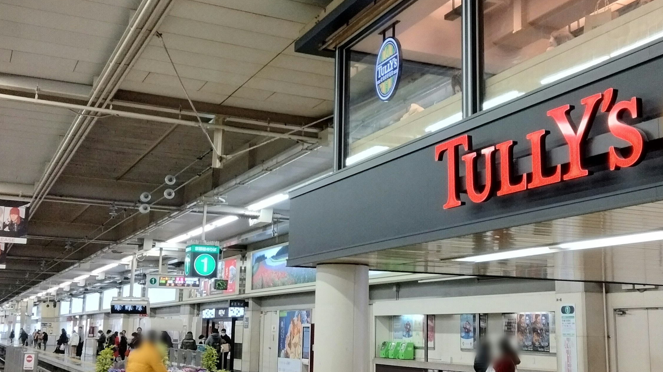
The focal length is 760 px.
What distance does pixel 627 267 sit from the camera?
23.2ft

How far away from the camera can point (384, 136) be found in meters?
6.53

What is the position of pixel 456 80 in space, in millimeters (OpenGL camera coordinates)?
(941, 793, -5609)

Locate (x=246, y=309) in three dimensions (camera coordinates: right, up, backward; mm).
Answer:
(-3085, -4516, -27903)

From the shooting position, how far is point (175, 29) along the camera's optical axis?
8.52 metres

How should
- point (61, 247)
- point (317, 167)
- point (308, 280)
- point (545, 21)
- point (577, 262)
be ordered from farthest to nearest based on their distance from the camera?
point (61, 247), point (308, 280), point (317, 167), point (577, 262), point (545, 21)

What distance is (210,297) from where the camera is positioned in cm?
3063

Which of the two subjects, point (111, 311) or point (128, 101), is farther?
point (111, 311)

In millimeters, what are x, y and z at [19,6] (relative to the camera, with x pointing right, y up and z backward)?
(-3330, 1922, -8170)

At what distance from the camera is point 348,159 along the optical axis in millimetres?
7234

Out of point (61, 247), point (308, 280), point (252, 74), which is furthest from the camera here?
point (61, 247)

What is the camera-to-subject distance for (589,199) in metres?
3.97

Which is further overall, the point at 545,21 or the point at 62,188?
the point at 62,188

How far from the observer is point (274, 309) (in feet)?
86.4

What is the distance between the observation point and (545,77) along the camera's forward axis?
4.79m

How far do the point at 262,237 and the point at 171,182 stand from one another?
11.7m

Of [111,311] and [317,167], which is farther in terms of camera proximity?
[111,311]

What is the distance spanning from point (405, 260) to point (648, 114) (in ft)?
11.4

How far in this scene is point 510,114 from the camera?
15.2 ft

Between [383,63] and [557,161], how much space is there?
9.28 ft

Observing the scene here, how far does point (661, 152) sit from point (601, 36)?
1.07m

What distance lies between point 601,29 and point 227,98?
7.34 m

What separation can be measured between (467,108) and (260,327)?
23.2 meters
